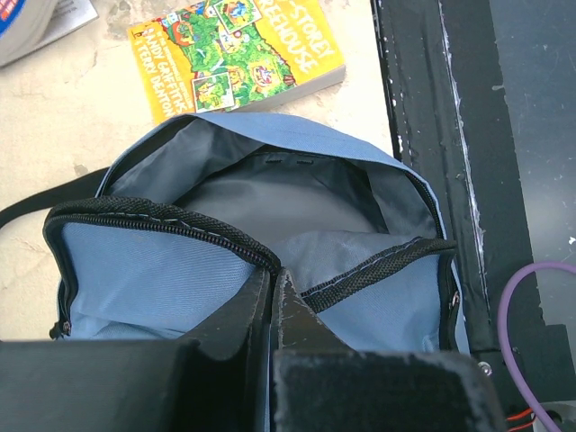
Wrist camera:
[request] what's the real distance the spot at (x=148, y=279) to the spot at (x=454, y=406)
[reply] 6.2 inches
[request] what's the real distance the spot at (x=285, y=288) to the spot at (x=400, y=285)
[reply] 5.1 inches
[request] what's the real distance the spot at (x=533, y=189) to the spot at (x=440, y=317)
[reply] 7.3 inches
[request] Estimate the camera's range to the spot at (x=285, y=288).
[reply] 4.6 inches
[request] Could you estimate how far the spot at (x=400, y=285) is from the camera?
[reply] 8.8 inches
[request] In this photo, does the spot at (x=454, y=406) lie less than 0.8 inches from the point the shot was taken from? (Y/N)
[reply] N
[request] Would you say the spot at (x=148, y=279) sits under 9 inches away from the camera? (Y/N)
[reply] Y
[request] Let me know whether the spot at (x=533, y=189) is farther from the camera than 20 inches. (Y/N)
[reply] N
